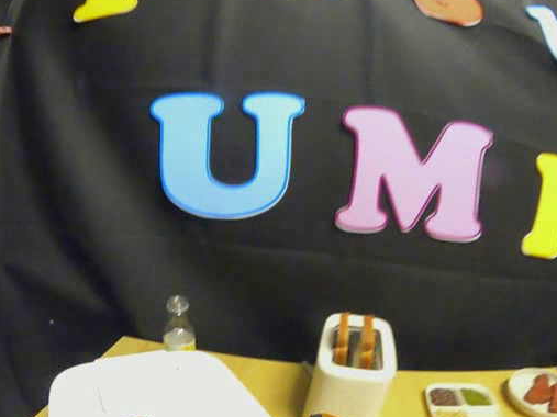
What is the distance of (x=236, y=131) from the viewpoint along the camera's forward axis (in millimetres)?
735

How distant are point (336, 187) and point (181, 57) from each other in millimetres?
477

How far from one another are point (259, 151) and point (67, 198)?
0.468 m

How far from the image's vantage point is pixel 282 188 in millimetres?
741

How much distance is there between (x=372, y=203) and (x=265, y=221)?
234mm

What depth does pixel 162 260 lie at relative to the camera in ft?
2.463

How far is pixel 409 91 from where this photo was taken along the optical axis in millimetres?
687

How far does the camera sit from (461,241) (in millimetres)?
720

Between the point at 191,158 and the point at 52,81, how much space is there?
0.448 meters

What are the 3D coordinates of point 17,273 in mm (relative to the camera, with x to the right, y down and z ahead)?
(-681, 170, 720)

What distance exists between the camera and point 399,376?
25.74 inches

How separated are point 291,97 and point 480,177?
0.457 m

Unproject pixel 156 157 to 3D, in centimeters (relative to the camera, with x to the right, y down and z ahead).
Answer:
(-26.8, -13.7, 75.1)

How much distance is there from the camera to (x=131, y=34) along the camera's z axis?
71.3cm

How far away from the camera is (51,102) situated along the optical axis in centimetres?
70.5

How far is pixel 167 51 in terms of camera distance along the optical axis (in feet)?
2.352

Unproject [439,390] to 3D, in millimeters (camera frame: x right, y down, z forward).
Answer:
(351, 398, 577)

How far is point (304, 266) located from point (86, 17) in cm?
91.5
